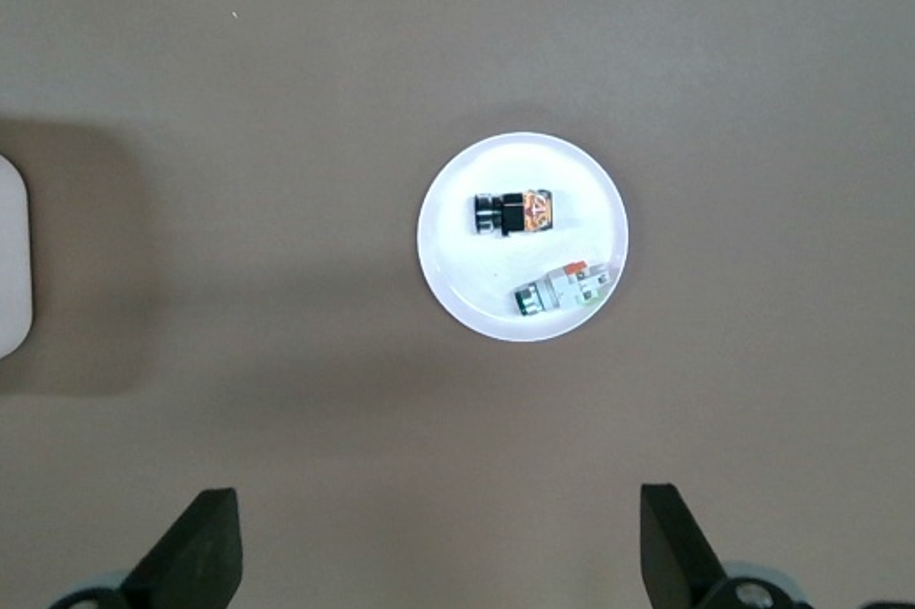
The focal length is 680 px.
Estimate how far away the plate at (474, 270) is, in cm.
60.6
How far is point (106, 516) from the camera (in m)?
0.666
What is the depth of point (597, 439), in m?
0.644
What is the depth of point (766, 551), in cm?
65.5
